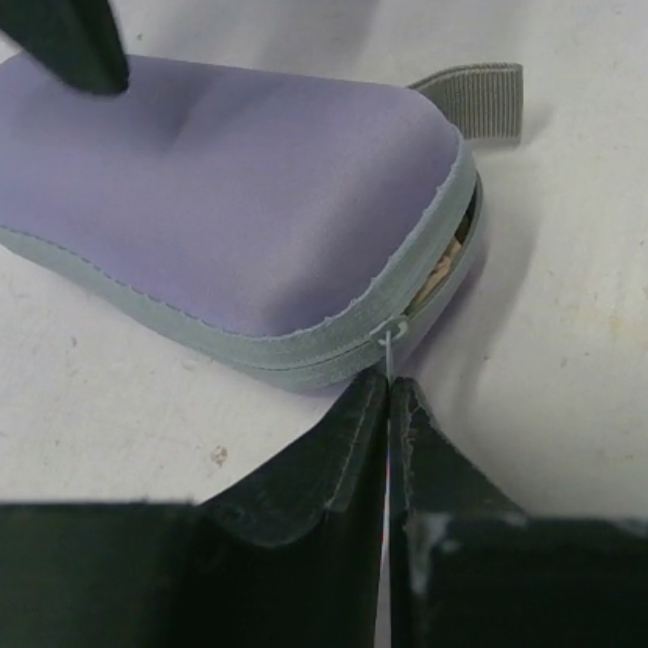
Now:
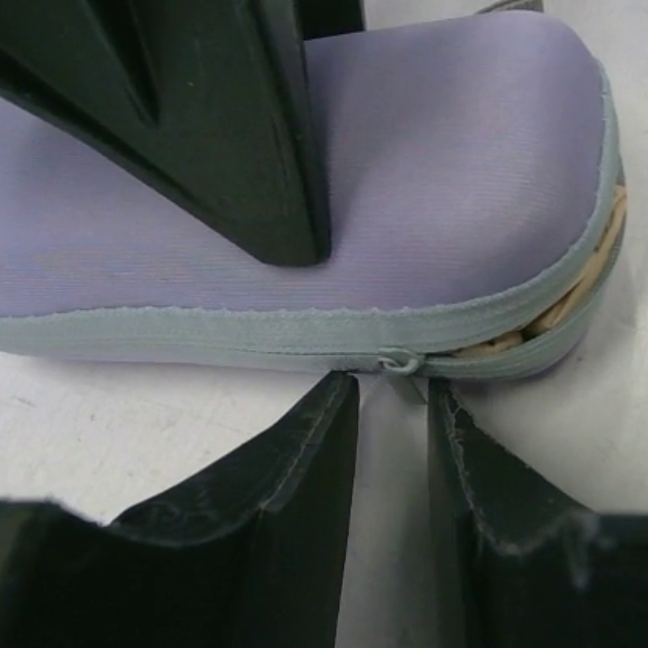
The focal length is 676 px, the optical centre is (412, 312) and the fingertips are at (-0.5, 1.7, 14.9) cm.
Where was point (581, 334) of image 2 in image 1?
[481, 337]
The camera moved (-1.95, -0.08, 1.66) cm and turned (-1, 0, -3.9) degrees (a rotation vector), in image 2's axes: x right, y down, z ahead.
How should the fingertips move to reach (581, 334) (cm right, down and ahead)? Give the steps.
Same point in image 1: (481, 337)
Lens distortion: small
Without the rotation = (481, 337) rotated by (1, 0, 3.9) degrees = (480, 330)
Disparity in x = 480 - 581 = -101 px
Pixels from centre = 480 - 412 = 68 px
Depth = (focal length * move right - pixels from centre * move ahead) / disparity = (676 * (-1.95) - 68 * 1.66) / (-101) = (-1318.2 - 112.88) / (-101) = -1431.08 / (-101) = 14.2 cm
Right of the camera = (x - centre x) * depth / focal length = (581 - 412) * 14.2 / 676 = 3.5 cm
Down from the camera = (y - centre y) * depth / focal length = (334 - 312) * 14.2 / 676 = 0.5 cm
Offset = (right, down, depth) - fingertips = (3.5, 0.5, 14.2) - (-0.5, 1.7, 14.9) = (4.0, -1.2, -0.7) cm
Between the fingers? maybe
